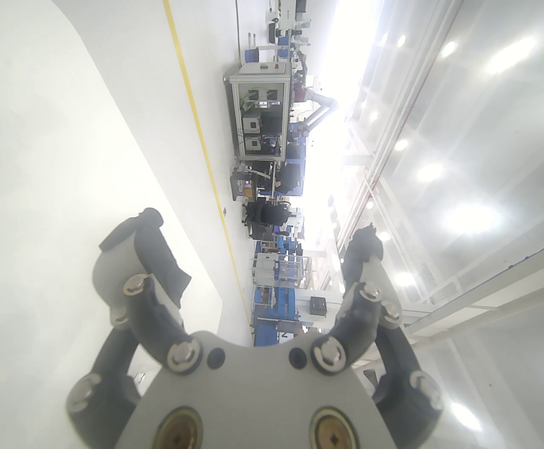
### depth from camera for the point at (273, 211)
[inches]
Approximately 189.7 inches.

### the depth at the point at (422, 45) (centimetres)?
Depth: 628.0 centimetres.

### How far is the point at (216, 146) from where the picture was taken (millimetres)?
About 2522 millimetres from the camera.

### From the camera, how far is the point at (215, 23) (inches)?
88.8 inches.

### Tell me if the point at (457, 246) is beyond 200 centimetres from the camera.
yep

